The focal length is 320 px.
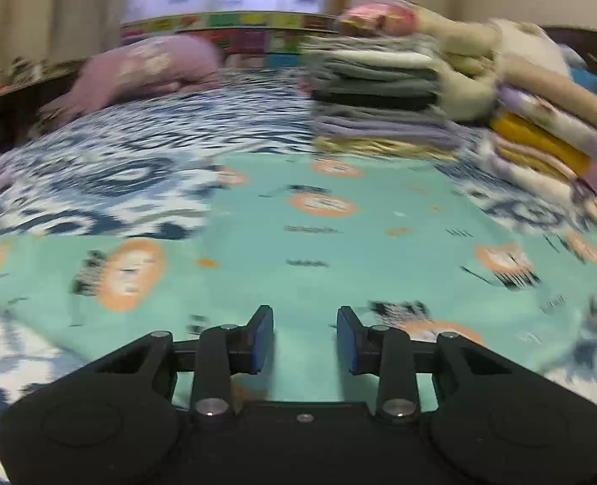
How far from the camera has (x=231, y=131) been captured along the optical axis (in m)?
0.58

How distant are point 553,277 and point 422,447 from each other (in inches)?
11.07

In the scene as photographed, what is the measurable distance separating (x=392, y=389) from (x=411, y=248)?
205 mm

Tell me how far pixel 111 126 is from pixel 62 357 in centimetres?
77.1

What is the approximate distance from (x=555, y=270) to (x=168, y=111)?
960 millimetres

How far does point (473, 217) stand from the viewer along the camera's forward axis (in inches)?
12.44

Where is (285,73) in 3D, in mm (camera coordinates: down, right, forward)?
(-915, -72, 1541)

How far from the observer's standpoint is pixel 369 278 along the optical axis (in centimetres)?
21.6

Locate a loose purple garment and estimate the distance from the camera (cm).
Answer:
(146,73), 101.0 cm

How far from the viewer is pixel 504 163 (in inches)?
18.04

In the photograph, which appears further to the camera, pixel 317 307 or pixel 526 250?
pixel 526 250

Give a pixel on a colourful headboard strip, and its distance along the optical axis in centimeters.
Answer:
[235,20], 139.5 centimeters

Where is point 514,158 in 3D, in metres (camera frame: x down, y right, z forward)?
(-0.146, 0.375, 0.444)

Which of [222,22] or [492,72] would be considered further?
[222,22]

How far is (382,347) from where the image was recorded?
9.0 cm

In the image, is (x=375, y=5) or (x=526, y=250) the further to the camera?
(x=375, y=5)

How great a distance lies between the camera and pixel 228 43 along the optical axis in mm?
1469

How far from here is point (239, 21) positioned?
1404 millimetres

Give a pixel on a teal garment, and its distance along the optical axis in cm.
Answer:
(312,239), 25.6 cm

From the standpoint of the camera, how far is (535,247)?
27.1cm

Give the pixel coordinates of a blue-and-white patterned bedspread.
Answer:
(105,179)
